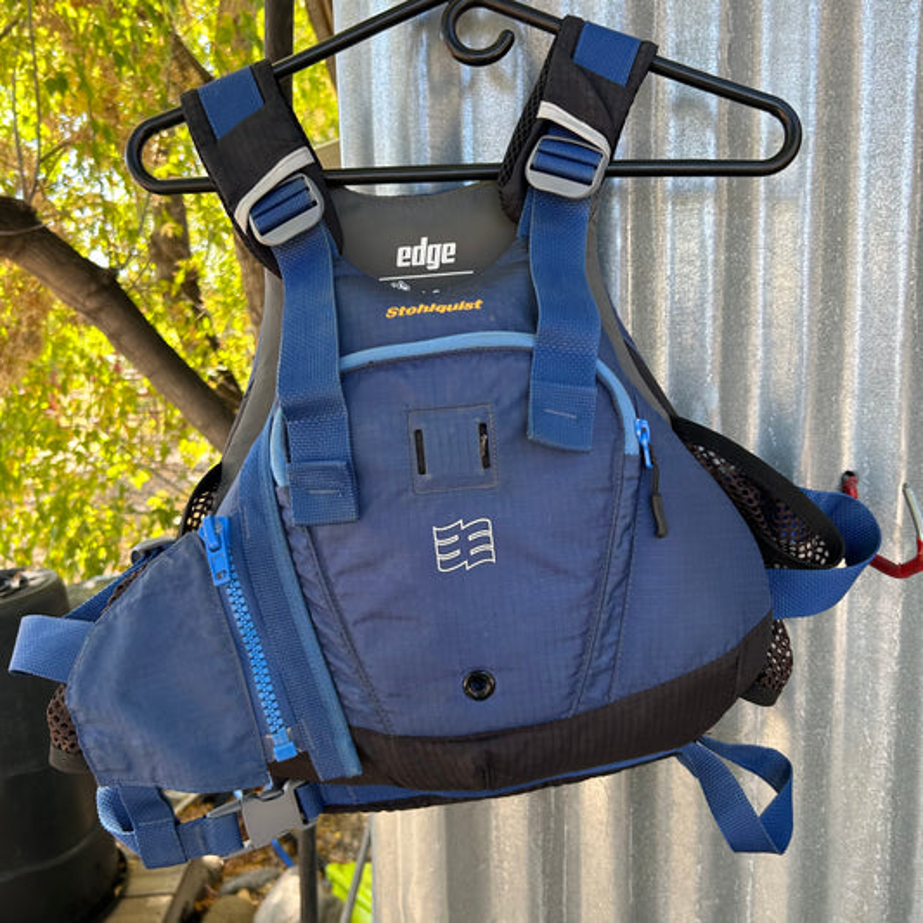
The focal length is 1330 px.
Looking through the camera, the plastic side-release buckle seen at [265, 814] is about 0.858 meters away.
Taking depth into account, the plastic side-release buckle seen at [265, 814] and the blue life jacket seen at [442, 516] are 0.231 meters apart.
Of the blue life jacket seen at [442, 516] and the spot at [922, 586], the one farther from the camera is the spot at [922, 586].
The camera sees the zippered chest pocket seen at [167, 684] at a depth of 0.809 meters.
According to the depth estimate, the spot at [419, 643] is 0.803 meters from the camera.
